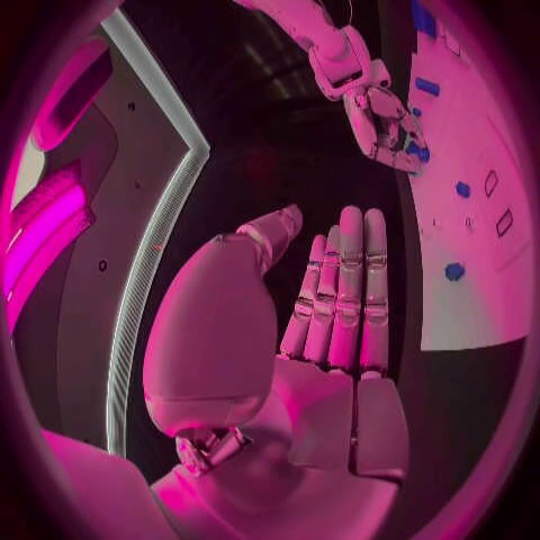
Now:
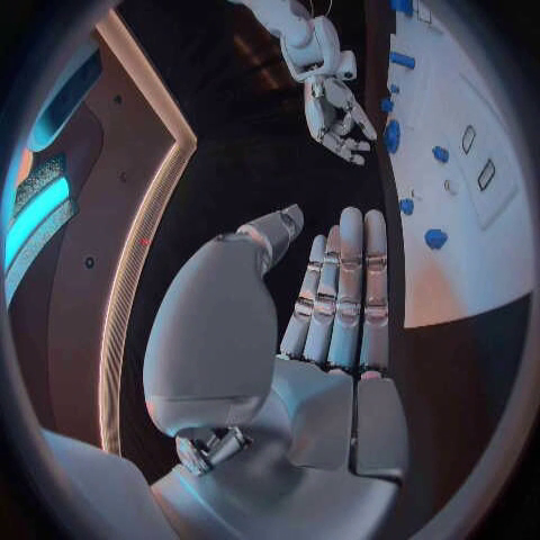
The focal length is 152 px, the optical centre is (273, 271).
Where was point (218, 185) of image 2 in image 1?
[232, 195]
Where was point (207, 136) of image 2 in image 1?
[220, 145]
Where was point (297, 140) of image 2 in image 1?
[311, 151]
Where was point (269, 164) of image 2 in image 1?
[283, 176]
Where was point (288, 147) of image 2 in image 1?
[302, 159]
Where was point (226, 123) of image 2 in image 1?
[239, 132]
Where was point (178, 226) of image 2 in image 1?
[191, 235]
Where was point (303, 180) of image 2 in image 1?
[317, 193]
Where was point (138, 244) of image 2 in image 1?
[151, 250]
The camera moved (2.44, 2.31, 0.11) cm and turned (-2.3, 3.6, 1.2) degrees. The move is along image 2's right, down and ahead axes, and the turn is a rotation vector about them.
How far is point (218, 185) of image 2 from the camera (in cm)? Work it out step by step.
In image 1: (232, 195)
Lens distortion: too large to triangulate
Depth by eye ≈ 99.4 cm
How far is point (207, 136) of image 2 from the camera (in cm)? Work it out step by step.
In image 1: (220, 145)
Lens distortion: too large to triangulate
Depth by eye ≈ 128.6 cm
